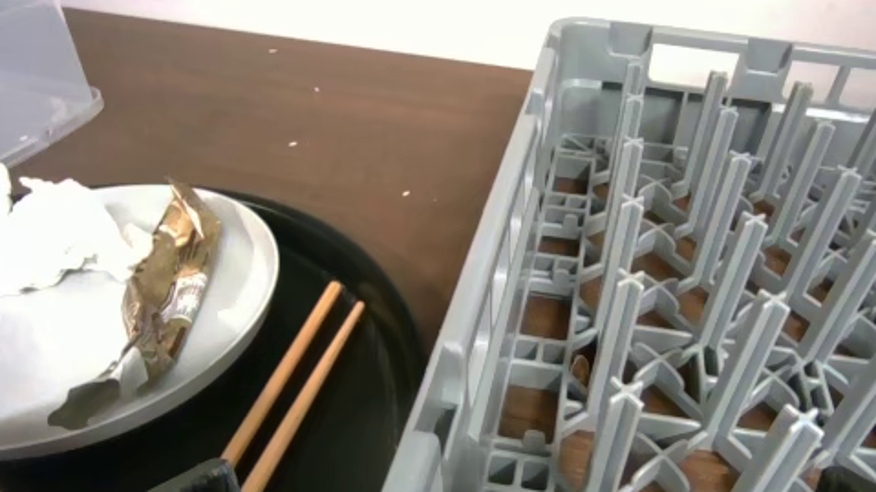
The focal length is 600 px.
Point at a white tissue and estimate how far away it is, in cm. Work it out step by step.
Position in the image: (39, 240)
Edges: (10, 294), (50, 184)
Size in the image = √((50 − 10)² + (294 − 184)²) = 117 px
True size ≈ 6.0 cm
Distance from the camera = focal length × true size ÷ size in the image = 600 × 6.0 ÷ 117 = 30.8 cm
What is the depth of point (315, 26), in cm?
62.3
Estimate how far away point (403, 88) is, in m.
0.570
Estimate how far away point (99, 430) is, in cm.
23.3
